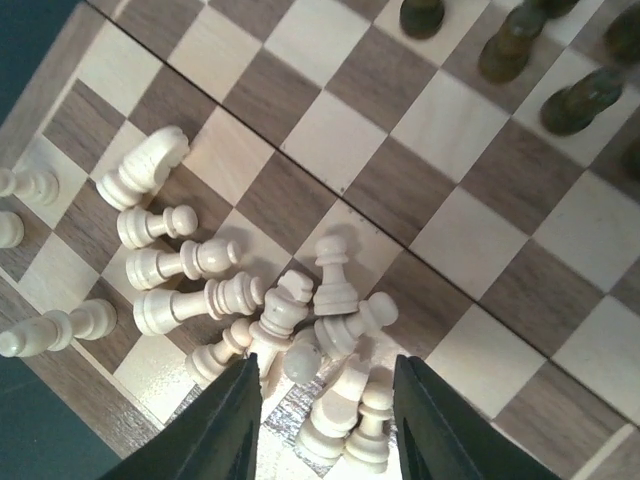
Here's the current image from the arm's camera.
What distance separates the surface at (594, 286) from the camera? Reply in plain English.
The z-distance from the camera to the surface at (594, 286) is 13.0 centimetres.

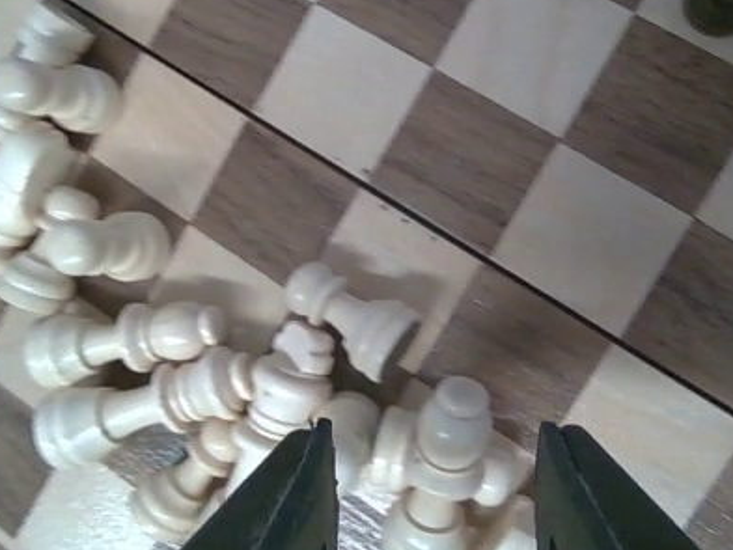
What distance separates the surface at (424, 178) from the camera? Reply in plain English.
The z-distance from the camera to the surface at (424, 178) is 15.3 centimetres.

